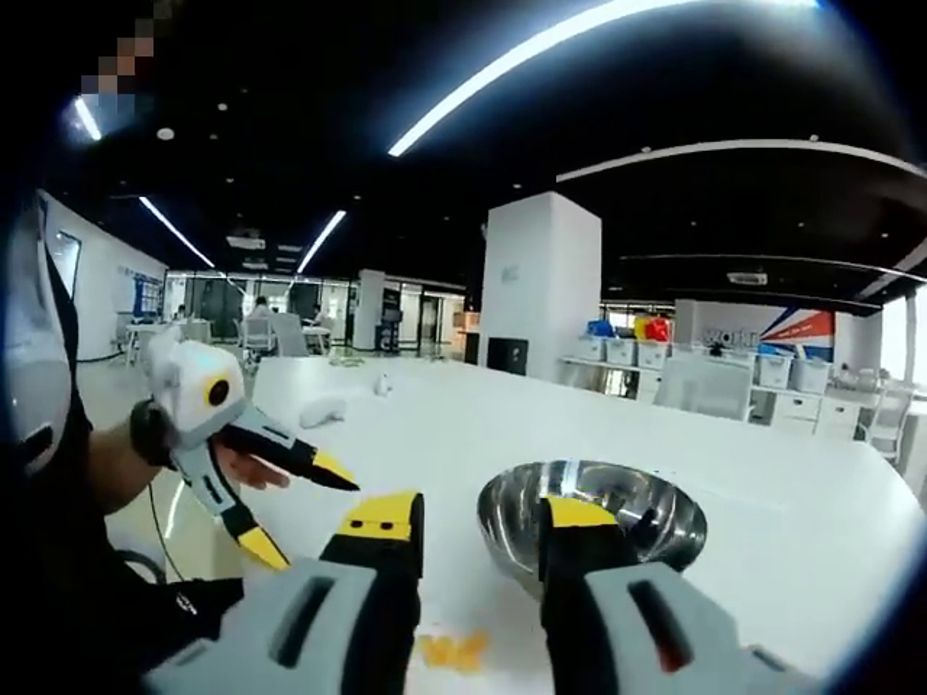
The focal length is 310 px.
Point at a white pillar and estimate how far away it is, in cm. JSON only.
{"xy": [542, 271], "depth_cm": 296.2}
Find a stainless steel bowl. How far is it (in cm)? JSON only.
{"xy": [626, 491], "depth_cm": 26.6}
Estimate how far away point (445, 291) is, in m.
5.338
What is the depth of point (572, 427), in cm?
71.4
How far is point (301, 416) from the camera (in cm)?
58.1
